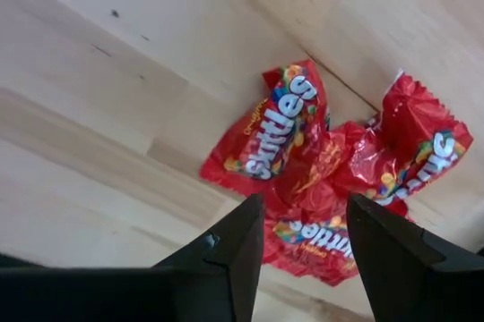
Does the direction the gripper faces take it within 1 inch of the red candy at column 280, row 157? -> Yes
